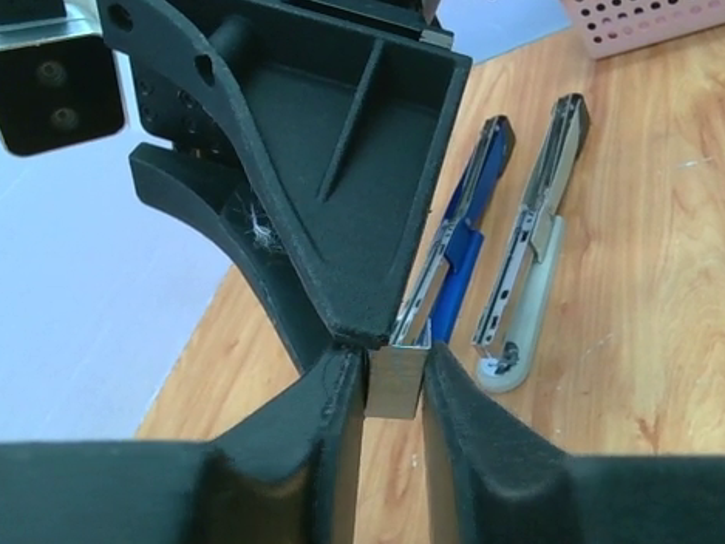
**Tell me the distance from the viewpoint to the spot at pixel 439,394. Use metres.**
0.103 m

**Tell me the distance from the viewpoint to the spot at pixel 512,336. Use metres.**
0.402 m

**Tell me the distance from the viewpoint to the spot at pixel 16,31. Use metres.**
0.194 m

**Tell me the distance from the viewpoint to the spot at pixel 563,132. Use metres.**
0.498 m

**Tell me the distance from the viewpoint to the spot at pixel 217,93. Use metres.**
0.152 m

